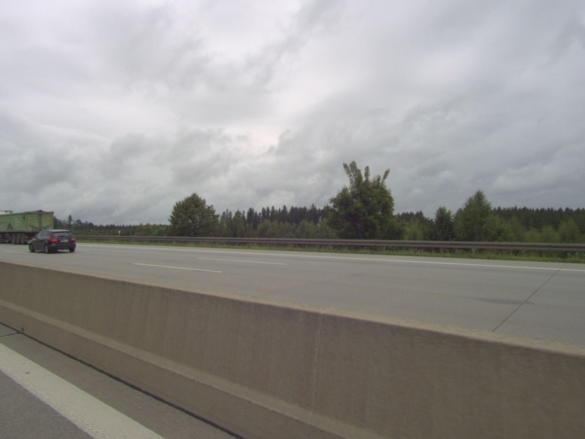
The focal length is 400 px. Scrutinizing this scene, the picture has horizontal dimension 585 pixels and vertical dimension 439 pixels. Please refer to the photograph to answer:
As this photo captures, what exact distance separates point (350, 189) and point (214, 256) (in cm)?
1314

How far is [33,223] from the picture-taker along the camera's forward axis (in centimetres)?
3744

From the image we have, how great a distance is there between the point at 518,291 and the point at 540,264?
7.27 metres

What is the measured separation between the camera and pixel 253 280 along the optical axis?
12192mm

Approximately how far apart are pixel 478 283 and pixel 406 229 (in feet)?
57.7

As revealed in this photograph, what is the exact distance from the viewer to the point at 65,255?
989 inches

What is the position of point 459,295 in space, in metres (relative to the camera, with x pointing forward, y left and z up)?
(9.45, -3.86, -1.71)

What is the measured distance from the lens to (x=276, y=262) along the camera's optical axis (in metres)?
18.3

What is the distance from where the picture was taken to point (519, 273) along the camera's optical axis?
1349cm

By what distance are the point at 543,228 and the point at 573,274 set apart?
6334cm

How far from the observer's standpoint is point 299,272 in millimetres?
14299

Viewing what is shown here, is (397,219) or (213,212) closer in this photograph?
(397,219)

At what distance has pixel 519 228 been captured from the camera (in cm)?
5583

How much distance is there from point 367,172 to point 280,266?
53.8 ft

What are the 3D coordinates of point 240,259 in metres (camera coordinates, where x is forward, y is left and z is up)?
(20.25, 2.66, -1.99)

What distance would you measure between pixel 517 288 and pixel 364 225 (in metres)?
20.2

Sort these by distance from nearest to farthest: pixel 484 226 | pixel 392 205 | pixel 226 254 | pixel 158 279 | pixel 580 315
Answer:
pixel 580 315 → pixel 158 279 → pixel 226 254 → pixel 392 205 → pixel 484 226

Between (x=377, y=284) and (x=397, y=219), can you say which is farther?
(x=397, y=219)

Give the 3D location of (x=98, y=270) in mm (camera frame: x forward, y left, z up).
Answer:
(15785, 7917, -2017)

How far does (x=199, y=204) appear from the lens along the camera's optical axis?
43.7 m

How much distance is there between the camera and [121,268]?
54.4 feet

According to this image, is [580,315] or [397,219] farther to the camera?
[397,219]

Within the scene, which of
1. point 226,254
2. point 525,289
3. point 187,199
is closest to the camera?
point 525,289
